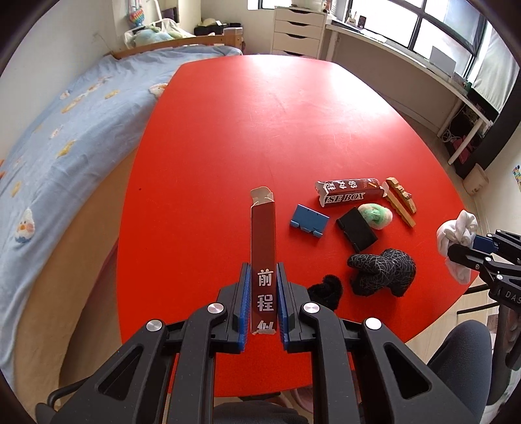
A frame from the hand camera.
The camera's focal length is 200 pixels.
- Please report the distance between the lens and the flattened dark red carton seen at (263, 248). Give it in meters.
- 0.116 meters.
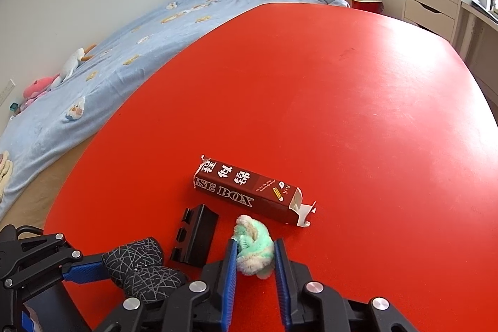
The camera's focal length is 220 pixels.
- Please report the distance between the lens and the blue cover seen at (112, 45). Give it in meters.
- 0.884 meters.
